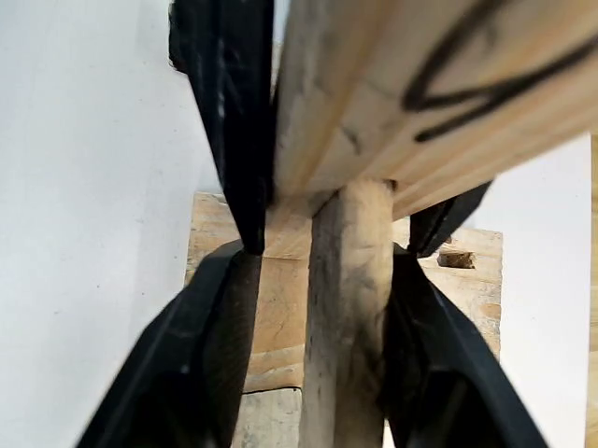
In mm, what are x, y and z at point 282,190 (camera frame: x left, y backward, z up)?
(5, -68, 10)

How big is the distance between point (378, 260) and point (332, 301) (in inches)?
0.55

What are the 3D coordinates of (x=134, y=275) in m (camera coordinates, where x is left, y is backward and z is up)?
(0.100, -0.166, -0.025)

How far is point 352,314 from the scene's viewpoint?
6.0cm

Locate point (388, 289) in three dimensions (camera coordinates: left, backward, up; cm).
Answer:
(-1.8, -6.2, -1.3)

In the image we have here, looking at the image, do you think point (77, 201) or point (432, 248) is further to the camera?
point (77, 201)

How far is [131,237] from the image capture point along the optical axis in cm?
16.6

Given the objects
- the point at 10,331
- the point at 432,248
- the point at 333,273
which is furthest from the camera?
the point at 10,331

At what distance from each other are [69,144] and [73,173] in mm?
16

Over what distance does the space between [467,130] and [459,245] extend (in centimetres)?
18.5

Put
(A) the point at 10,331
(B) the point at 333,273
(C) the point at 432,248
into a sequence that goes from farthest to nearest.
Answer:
(A) the point at 10,331
(C) the point at 432,248
(B) the point at 333,273

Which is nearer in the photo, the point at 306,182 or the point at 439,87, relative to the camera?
the point at 439,87

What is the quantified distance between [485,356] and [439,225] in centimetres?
3.8

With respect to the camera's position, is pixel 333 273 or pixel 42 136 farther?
pixel 42 136

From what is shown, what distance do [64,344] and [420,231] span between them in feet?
0.61

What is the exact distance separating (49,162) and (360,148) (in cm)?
17.9

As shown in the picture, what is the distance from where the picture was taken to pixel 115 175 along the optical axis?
0.536 feet

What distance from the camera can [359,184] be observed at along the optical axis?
0.200 feet

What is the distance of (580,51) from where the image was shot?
0.118 feet

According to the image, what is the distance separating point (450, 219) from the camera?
3.17 inches

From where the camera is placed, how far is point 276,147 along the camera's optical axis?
0.06 metres

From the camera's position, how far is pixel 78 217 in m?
0.16

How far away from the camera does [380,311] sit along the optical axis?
0.06 meters
